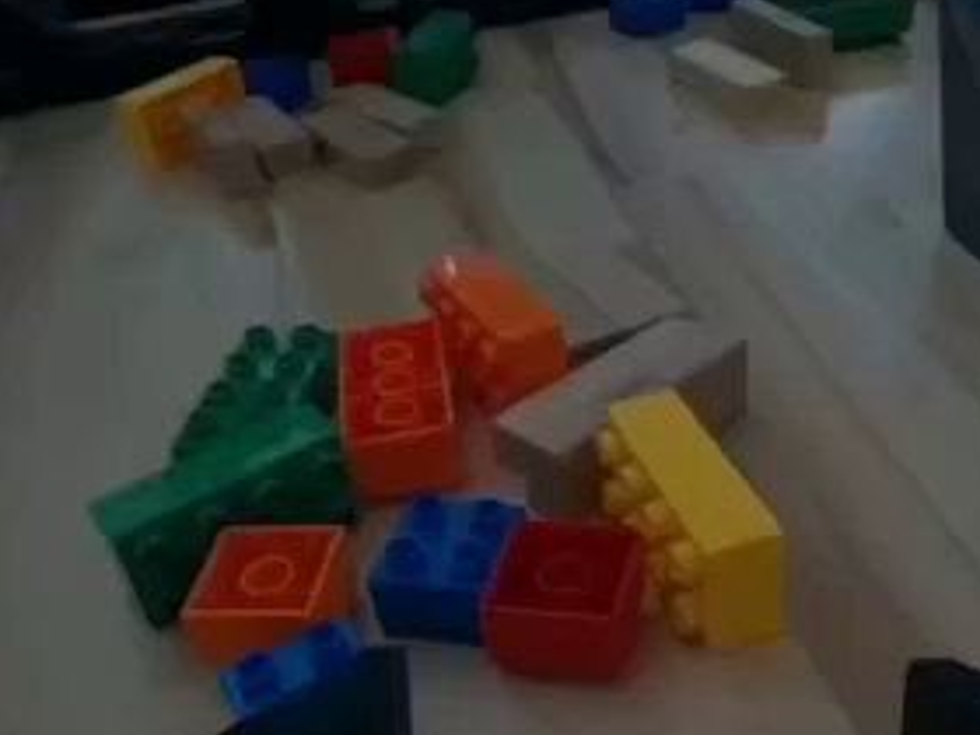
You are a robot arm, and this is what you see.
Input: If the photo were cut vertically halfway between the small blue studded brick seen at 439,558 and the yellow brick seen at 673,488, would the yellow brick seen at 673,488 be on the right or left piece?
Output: right
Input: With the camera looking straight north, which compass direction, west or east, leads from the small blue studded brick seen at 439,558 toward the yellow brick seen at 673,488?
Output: east
